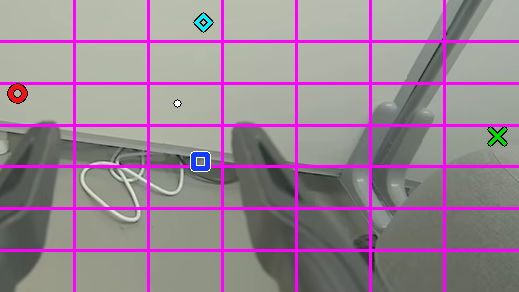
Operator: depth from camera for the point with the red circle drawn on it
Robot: 71.9cm.
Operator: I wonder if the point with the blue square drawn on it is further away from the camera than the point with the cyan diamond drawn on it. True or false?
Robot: True.
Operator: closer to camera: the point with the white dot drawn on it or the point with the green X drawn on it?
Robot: The point with the white dot drawn on it.
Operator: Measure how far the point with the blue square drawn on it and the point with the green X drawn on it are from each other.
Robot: 58.9cm.
